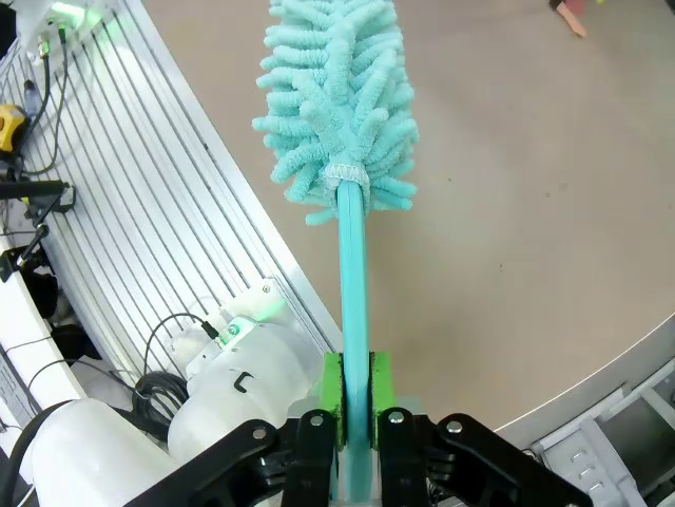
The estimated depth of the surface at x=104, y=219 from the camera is 58.5 centimeters.
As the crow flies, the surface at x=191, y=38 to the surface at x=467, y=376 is 50.6 centimeters.
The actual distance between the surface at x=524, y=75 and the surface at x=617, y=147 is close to 13.3 centimeters.
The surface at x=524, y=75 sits 32.8 centimeters from the camera.
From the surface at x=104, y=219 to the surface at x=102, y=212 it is 1.2 centimeters.
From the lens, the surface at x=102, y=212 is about 58.3 centimeters away.
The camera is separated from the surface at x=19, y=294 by 53.0 centimeters.
